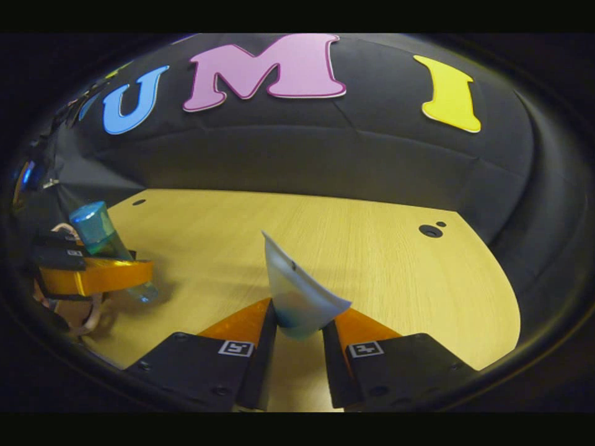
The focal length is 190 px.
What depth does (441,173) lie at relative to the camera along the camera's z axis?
0.361m

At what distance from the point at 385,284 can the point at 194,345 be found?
228mm

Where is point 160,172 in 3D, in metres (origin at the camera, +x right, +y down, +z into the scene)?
(-0.528, -0.239, 0.545)

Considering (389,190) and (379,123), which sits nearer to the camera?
(379,123)

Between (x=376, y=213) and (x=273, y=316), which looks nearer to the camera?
(x=273, y=316)

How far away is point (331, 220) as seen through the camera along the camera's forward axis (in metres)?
0.366

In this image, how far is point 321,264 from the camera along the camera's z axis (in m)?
0.253

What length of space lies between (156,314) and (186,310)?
50 mm

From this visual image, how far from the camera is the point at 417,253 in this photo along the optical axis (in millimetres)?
268

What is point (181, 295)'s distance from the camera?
0.190 meters

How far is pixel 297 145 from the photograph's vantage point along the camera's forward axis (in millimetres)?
420

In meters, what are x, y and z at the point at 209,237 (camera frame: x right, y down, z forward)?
(-0.162, 0.027, 0.315)

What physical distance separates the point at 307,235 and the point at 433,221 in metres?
0.327

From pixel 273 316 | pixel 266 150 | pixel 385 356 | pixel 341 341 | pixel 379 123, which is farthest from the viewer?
pixel 266 150

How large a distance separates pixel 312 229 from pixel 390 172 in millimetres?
277

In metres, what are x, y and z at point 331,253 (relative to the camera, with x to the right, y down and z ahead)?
(0.051, 0.050, 0.275)

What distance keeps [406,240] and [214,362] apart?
1.136 feet

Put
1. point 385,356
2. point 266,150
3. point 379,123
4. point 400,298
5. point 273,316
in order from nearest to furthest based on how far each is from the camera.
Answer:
1. point 385,356
2. point 273,316
3. point 400,298
4. point 379,123
5. point 266,150

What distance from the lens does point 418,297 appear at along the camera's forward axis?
7.31 inches

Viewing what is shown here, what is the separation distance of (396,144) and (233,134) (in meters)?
0.405

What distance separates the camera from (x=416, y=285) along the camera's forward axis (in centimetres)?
20.5

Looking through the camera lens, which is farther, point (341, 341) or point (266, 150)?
point (266, 150)

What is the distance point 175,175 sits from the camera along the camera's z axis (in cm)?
55.1
